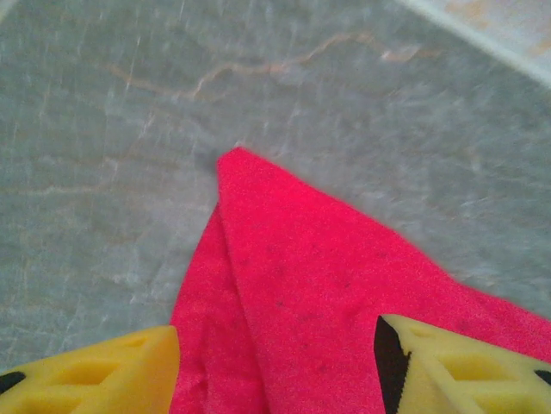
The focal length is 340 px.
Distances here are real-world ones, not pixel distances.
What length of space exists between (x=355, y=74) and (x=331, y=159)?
7.6 centimetres

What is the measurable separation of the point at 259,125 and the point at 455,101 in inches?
6.62

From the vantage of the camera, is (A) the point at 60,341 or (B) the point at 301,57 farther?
(B) the point at 301,57

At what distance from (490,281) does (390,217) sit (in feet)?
0.314

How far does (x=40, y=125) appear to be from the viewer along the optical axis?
23.9 cm

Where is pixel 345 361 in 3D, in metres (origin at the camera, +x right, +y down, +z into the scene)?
(0.052, 0.108, 0.237)

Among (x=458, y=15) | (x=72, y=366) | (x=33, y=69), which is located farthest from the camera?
(x=458, y=15)

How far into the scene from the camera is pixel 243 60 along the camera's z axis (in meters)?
0.264

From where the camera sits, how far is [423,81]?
28.1 centimetres

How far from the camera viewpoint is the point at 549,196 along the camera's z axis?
0.282m

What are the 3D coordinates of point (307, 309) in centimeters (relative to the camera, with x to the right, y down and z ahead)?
(2.6, 7.2, 24.0)

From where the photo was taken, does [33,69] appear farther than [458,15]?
No

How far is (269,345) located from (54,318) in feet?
0.478

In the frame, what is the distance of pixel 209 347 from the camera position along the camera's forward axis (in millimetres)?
230

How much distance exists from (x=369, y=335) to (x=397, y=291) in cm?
3.9

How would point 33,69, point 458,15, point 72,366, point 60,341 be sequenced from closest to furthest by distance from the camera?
point 72,366
point 60,341
point 33,69
point 458,15

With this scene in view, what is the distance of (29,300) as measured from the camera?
0.734 feet

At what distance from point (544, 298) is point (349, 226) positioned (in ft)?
0.563

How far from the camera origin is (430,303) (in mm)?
252

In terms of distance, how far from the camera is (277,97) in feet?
0.864

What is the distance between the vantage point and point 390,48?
0.281 metres

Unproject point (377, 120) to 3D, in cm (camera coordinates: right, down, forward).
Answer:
(8.5, -7.0, 27.1)

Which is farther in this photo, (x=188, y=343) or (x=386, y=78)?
(x=386, y=78)
